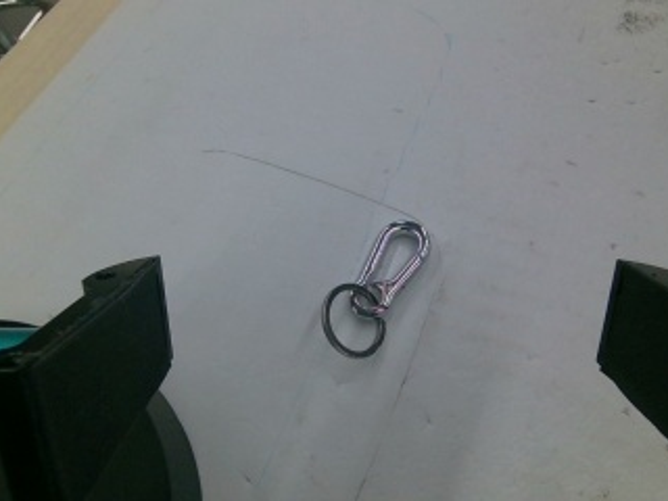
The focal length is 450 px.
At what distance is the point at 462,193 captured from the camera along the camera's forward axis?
0.690 feet

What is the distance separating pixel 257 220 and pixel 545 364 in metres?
0.137

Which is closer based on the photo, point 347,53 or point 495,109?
point 495,109

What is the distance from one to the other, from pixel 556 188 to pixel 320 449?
15.4cm

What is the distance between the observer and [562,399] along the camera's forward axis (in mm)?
171

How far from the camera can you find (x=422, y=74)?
24.2cm

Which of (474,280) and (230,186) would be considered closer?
(474,280)

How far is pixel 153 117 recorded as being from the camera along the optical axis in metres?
0.242

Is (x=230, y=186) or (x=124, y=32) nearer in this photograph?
(x=230, y=186)

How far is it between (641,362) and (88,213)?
8.93 inches

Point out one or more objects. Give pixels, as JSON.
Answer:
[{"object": "dark key ring", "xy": [328, 330]}]

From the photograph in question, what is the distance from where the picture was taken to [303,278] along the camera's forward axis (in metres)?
0.199

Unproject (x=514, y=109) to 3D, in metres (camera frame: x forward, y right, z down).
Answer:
(0.228, 0.092, -0.072)

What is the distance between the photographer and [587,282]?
0.189m

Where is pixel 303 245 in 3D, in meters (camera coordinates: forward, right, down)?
(0.205, -0.014, -0.002)

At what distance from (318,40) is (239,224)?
0.399 feet

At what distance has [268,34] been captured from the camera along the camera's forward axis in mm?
262

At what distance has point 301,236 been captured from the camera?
20.7 cm
